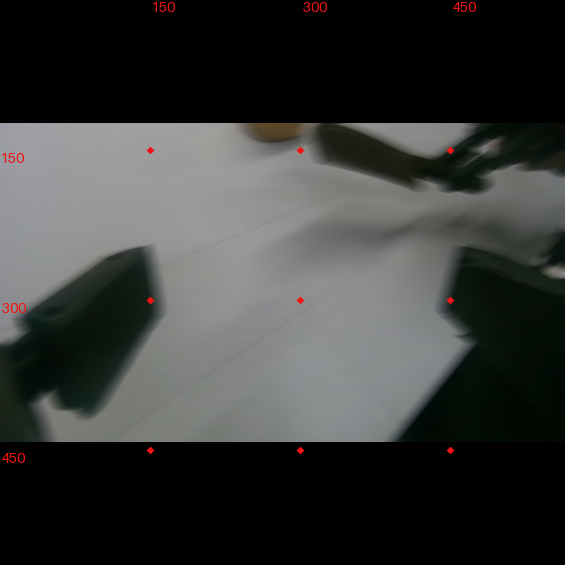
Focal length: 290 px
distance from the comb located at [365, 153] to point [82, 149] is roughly twenty-seven centimetres
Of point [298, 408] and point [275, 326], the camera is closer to point [298, 408].
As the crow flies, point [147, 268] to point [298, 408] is fifteen centimetres.
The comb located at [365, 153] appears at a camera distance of twenty-four centimetres.
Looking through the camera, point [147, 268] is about eight centimetres away.
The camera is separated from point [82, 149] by twenty-eight centimetres.
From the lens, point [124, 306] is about seven centimetres away.
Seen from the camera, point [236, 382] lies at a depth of nineteen centimetres.
